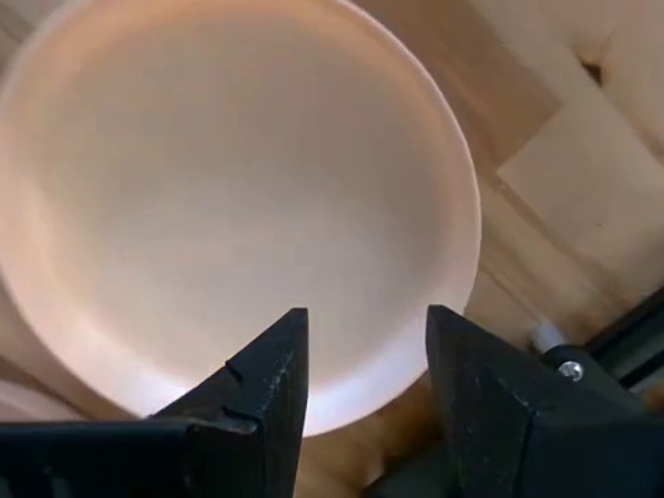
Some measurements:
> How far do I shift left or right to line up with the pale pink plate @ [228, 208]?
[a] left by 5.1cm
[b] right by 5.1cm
a
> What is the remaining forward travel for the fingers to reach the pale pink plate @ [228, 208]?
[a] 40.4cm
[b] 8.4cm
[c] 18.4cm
b
